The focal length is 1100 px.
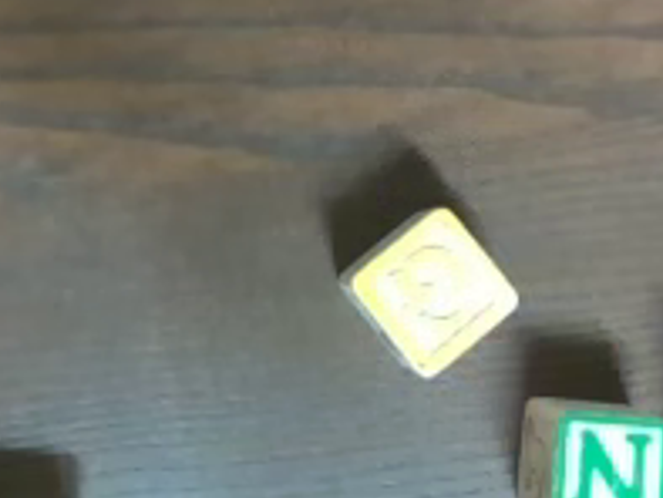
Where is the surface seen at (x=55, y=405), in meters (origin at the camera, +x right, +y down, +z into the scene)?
(-0.072, 0.040, 0.284)

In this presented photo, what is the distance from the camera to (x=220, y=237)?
0.29 m

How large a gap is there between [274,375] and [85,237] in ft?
0.20

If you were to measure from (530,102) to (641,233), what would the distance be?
4.6 centimetres

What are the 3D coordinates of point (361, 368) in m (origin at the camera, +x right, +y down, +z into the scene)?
(0.008, 0.031, 0.293)

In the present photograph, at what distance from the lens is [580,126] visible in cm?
30.0

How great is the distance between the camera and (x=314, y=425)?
0.956ft

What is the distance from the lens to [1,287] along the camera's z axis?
28.3 cm

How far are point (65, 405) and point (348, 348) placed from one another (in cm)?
7.5

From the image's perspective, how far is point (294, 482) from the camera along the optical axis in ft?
0.95

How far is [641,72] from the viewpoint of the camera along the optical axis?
0.30 m

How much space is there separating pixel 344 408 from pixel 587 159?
9.3 centimetres

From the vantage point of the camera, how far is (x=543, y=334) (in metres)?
0.30

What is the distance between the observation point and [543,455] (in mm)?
276

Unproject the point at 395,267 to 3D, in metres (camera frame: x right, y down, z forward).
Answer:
(0.015, 0.004, 0.263)

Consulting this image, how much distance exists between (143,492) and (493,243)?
0.11 metres

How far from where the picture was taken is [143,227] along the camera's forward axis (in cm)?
28.7

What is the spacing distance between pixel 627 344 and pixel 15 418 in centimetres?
16.2
